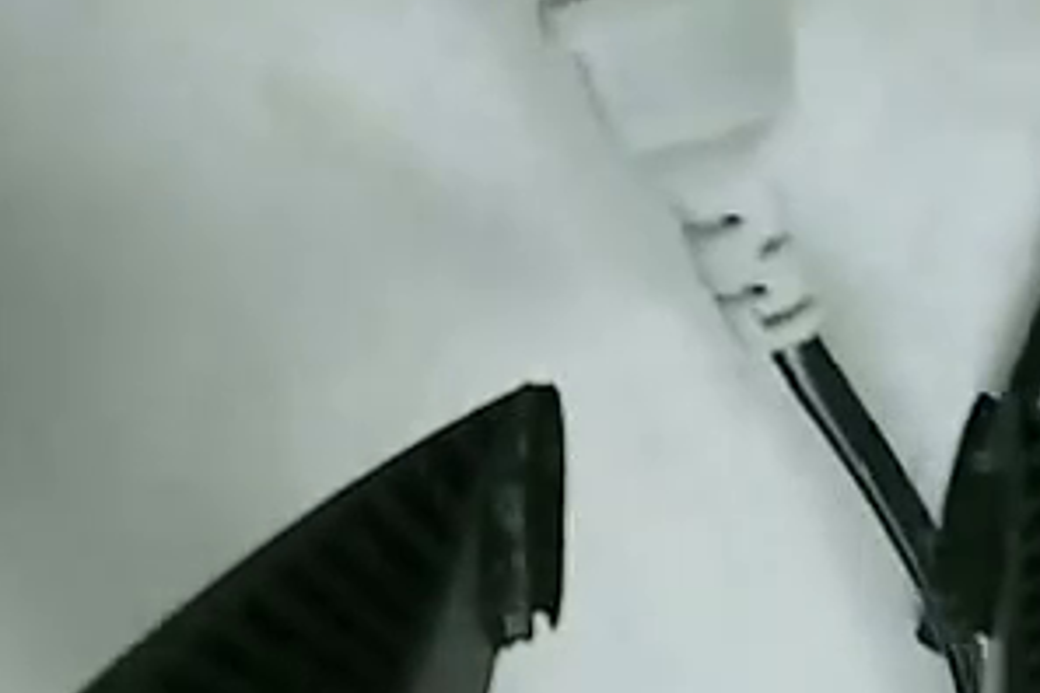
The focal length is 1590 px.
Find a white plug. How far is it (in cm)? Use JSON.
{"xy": [681, 43], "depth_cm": 15.4}
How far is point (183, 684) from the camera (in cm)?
9.6
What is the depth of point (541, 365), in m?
0.170
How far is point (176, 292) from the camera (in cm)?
16.7
